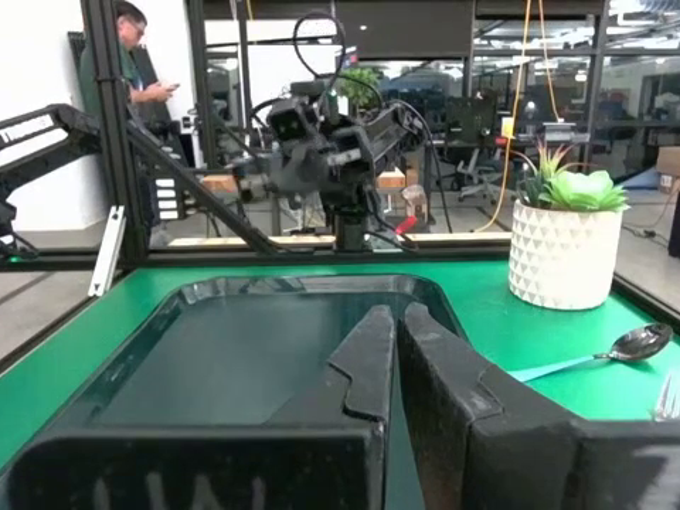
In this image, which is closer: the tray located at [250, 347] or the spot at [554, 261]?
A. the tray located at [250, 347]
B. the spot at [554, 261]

A

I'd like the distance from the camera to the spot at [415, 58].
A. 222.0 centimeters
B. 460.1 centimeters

B

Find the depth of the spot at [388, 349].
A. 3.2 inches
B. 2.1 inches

A

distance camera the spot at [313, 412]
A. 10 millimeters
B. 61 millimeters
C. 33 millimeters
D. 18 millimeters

B

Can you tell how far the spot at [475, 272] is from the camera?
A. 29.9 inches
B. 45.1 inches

A

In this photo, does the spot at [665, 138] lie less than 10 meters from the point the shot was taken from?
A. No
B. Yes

B

